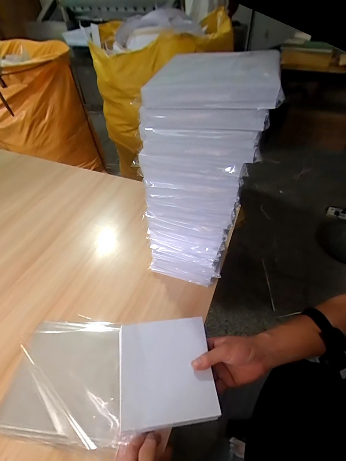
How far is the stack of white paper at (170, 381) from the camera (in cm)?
39.0
